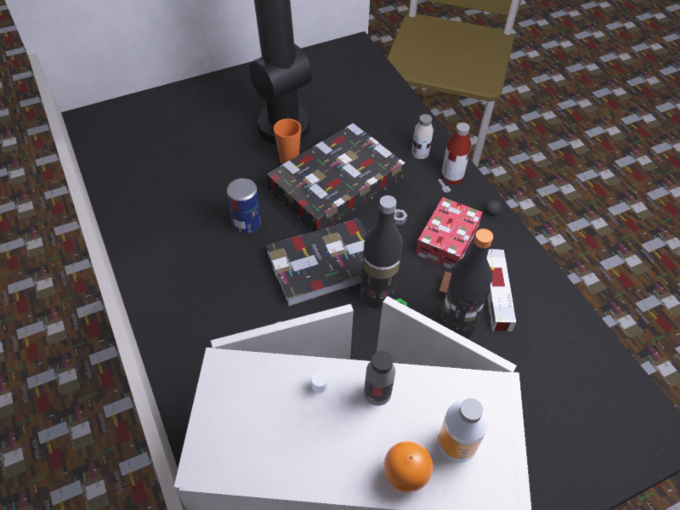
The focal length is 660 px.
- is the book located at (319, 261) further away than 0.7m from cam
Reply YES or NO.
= YES
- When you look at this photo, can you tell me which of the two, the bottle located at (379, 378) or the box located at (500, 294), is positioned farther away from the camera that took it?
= box
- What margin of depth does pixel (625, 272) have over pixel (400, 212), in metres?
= 0.89
